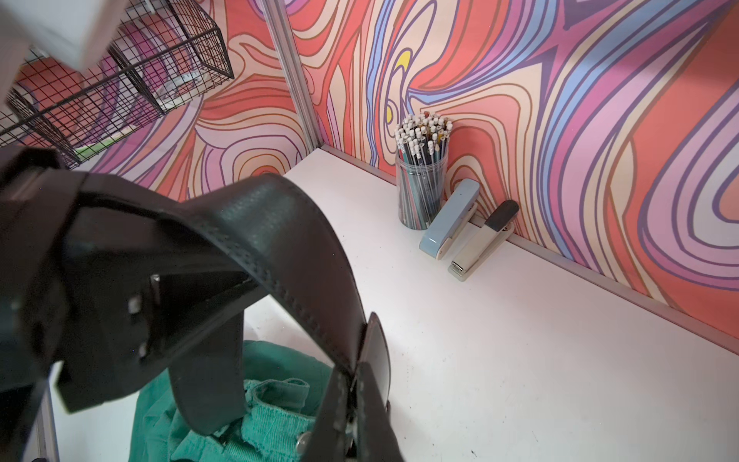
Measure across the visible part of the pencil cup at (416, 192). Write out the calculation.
True size ≈ 7.9 cm
Opposite edges: (398, 193), (442, 192)
Apparent size = √((442 − 398)² + (193 − 192)²) = 44 px
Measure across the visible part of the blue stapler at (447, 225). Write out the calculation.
True size ≈ 15.5 cm
Opposite edges: (428, 253), (477, 182)
Apparent size = √((477 − 428)² + (253 − 182)²) = 86 px
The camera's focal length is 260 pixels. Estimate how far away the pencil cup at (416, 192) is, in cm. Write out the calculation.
Depth = focal length × true size / apparent size = 260 × 7.9 / 44 = 46.7 cm
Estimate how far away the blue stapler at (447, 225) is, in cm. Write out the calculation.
Depth = focal length × true size / apparent size = 260 × 15.5 / 86 = 46.9 cm
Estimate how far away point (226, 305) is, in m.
0.12
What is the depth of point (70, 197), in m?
0.08
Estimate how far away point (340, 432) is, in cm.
6.4
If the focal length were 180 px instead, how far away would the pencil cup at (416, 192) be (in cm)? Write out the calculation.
Depth = focal length × true size / apparent size = 180 × 7.9 / 44 = 32.3 cm
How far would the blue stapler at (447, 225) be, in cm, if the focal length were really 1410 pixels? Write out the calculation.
Depth = focal length × true size / apparent size = 1410 × 15.5 / 86 = 254.1 cm
